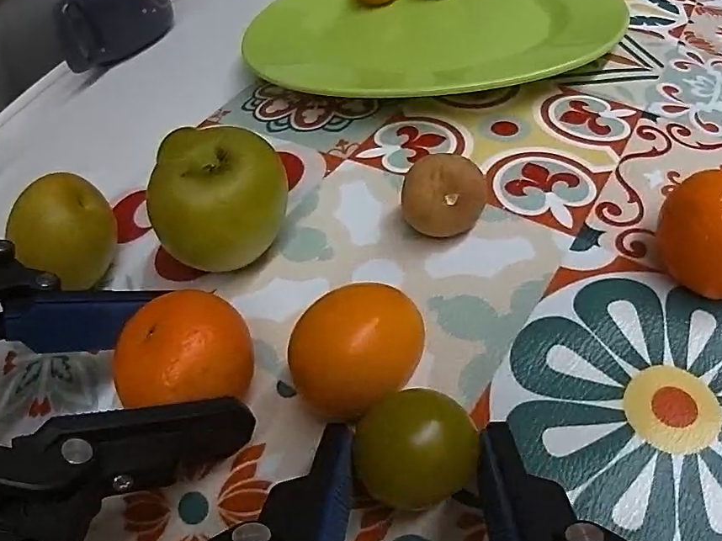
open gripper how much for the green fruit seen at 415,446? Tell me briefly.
It's about 0.028 metres across.

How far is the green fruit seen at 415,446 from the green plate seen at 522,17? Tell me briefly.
0.258 metres or so.

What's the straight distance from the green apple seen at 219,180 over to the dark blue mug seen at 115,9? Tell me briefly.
Just about 0.296 metres.

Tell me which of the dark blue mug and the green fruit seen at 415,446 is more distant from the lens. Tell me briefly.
Probably the dark blue mug.

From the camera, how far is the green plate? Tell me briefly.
Around 0.265 metres.

